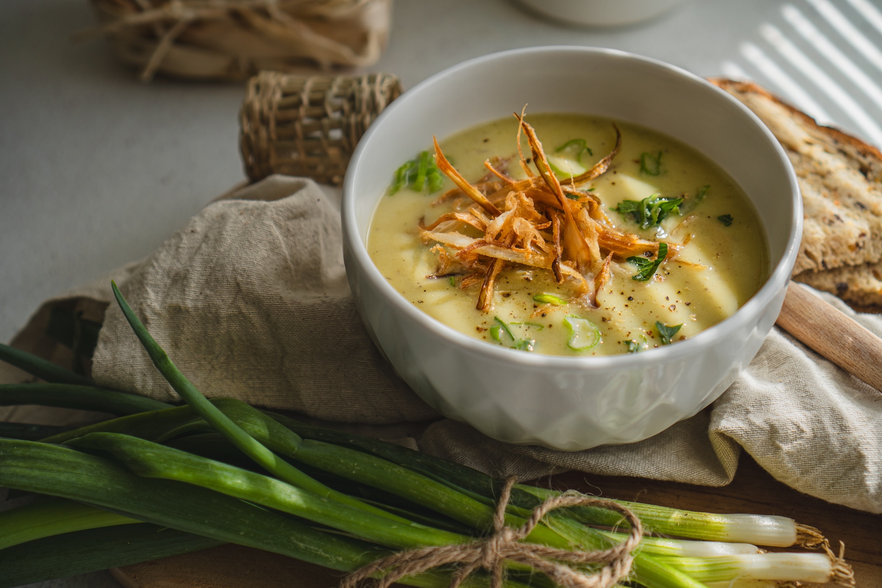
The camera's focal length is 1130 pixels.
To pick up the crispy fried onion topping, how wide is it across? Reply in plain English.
I'd say 8.7 centimetres.

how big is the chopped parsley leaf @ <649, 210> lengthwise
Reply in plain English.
About 2.4 centimetres, I think.

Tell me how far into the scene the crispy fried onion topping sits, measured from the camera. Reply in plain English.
I'd estimate 37.2 centimetres.

